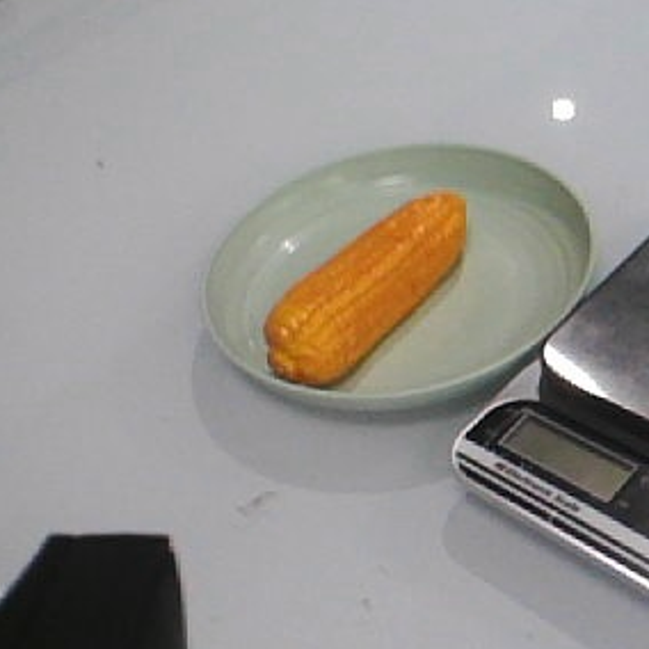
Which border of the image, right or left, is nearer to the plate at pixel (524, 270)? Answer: Right.
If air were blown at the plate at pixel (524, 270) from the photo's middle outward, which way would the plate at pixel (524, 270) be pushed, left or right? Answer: Right.
